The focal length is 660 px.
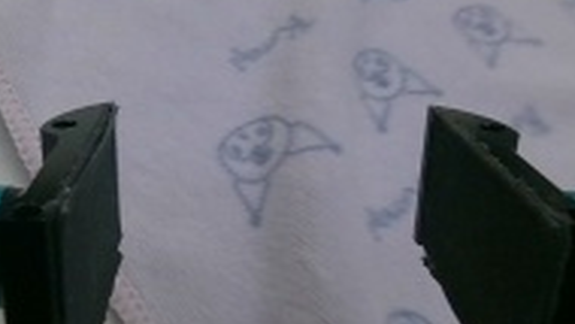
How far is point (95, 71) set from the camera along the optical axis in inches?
6.46

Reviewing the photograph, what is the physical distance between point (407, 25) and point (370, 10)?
0.041 feet

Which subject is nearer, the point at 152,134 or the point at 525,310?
the point at 525,310

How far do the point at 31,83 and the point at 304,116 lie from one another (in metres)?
0.071

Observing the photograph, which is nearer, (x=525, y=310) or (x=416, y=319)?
(x=525, y=310)

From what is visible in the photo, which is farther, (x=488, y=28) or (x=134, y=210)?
(x=488, y=28)

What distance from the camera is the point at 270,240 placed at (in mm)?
153

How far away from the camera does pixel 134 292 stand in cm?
13.5

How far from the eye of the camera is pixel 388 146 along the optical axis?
18.2 cm

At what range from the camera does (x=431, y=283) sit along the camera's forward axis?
161mm

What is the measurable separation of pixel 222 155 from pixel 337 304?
0.145 ft

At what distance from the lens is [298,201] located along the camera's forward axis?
0.162m

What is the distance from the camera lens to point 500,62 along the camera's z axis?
0.718ft

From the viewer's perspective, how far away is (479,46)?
0.220 metres

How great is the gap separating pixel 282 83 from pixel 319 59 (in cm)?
1.7

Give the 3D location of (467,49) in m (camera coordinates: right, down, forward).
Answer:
(0.057, -0.036, 0.218)

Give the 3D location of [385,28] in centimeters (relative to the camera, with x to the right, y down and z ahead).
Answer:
(3.0, -4.2, 21.1)

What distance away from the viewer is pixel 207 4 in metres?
0.192

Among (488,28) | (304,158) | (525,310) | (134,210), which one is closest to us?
(525,310)

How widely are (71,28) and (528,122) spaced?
0.136 metres

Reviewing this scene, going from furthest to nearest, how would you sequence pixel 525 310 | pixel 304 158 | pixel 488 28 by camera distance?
1. pixel 488 28
2. pixel 304 158
3. pixel 525 310

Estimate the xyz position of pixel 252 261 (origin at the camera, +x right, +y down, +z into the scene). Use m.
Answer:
(-0.008, 0.022, 0.149)
